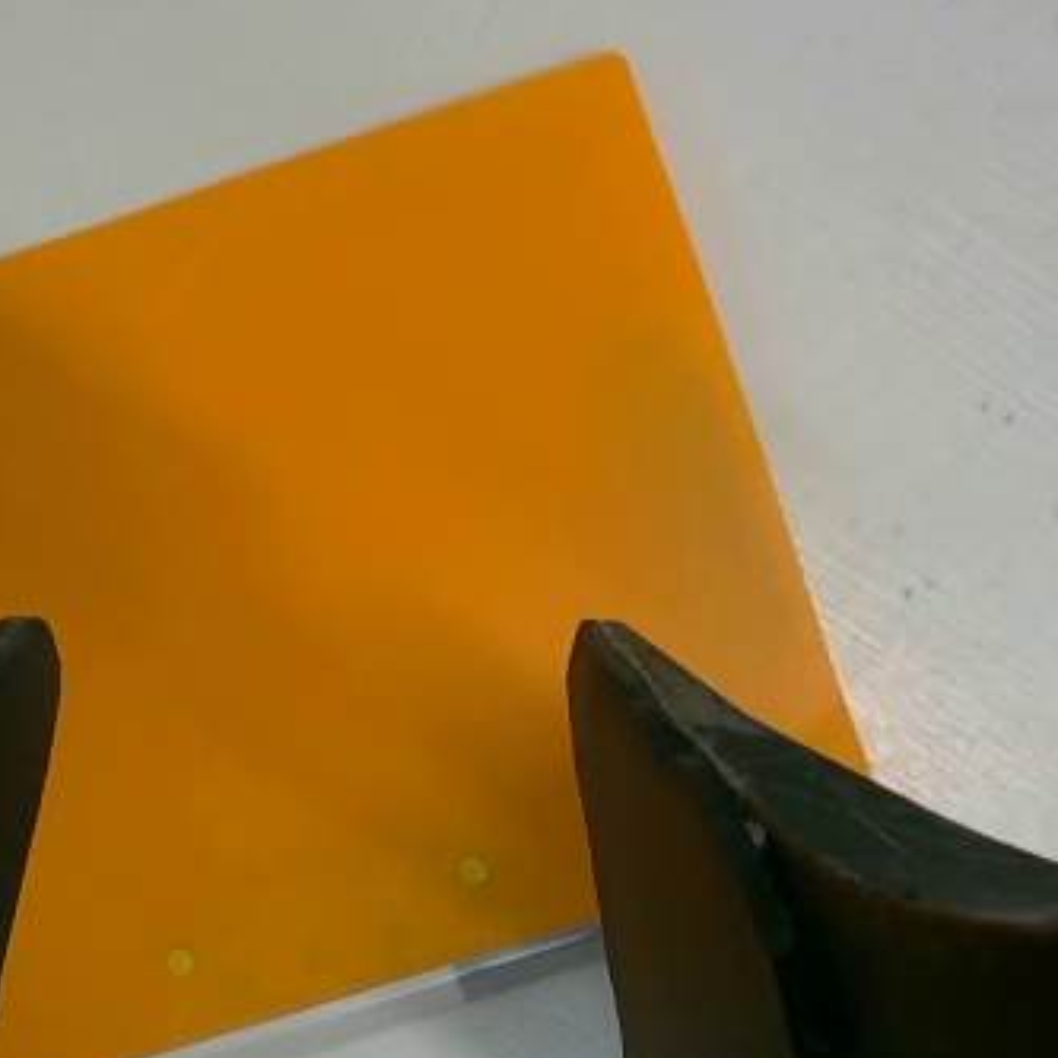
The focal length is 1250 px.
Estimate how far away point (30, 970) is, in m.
0.35
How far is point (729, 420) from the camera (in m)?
0.35
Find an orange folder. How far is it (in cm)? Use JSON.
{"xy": [322, 430], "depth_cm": 35.6}
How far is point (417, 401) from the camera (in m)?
0.36
